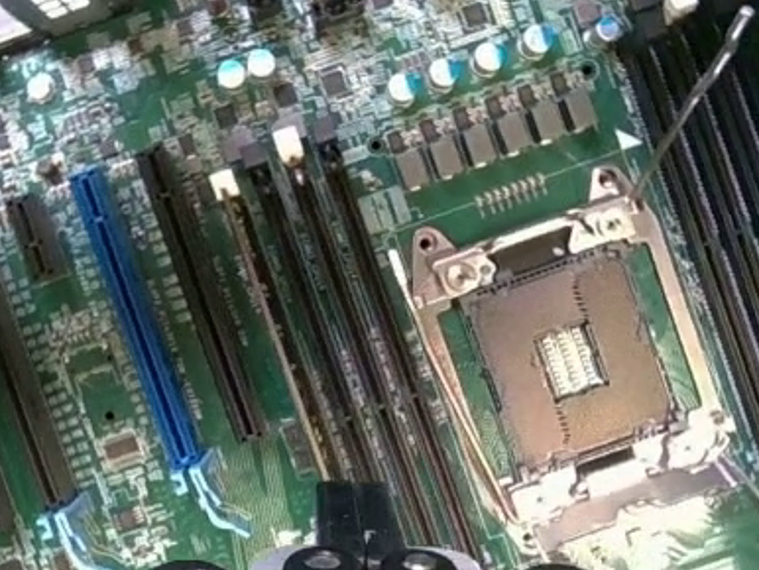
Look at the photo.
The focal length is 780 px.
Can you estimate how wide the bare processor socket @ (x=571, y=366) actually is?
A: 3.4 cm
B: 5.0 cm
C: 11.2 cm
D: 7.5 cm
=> D
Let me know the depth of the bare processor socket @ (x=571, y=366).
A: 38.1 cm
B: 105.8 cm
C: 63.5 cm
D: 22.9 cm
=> D
